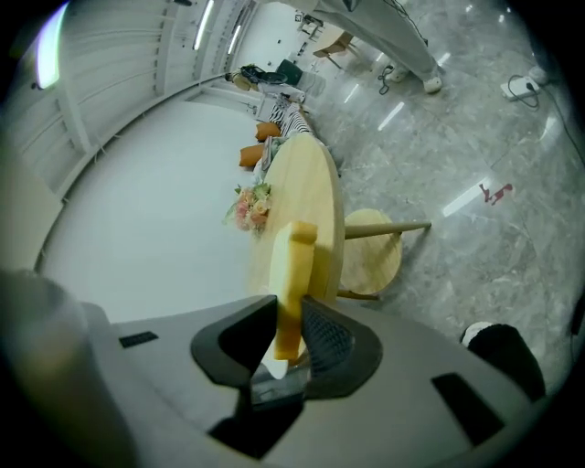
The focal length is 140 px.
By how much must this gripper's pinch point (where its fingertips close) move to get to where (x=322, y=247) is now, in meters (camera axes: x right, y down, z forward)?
(0.037, -0.036, 0.028)

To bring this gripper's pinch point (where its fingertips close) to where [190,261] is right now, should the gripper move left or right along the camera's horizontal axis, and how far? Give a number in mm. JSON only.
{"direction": "left", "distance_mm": 715}

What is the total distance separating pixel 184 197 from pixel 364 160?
1519 mm

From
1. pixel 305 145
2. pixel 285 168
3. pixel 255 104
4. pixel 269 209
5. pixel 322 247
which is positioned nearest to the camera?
pixel 322 247

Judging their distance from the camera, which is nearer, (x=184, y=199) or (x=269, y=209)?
(x=269, y=209)

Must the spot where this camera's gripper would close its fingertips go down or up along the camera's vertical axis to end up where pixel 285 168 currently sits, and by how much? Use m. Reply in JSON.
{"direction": "up", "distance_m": 0.192}

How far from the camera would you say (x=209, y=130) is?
5.176 feet

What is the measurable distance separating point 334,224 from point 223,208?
1.231m

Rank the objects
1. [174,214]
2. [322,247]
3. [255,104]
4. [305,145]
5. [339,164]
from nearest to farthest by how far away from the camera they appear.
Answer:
[322,247], [305,145], [174,214], [339,164], [255,104]

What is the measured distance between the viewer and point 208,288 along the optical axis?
0.830m

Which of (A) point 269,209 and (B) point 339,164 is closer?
(A) point 269,209

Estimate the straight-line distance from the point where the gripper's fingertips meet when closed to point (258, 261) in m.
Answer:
0.312

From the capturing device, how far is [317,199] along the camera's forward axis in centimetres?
15.7

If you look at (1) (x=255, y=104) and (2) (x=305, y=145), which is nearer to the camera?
(2) (x=305, y=145)

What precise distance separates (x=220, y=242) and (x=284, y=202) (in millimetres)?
937

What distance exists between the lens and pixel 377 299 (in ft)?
2.289

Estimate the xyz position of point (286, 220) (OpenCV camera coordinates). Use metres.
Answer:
(-0.009, -0.017, 0.239)

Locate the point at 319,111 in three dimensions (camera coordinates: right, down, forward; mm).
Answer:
(393, -1688, 1577)

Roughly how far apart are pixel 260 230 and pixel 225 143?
183.0cm

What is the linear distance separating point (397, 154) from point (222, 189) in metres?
1.442

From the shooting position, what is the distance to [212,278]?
87.2cm

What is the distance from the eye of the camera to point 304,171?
202 mm

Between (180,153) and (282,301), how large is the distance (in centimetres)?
191.5

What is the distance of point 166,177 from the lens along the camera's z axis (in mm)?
1015

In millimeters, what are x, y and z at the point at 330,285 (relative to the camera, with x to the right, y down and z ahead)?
(36, 52, 122)

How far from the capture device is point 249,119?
2.179 meters

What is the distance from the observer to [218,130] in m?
1.659
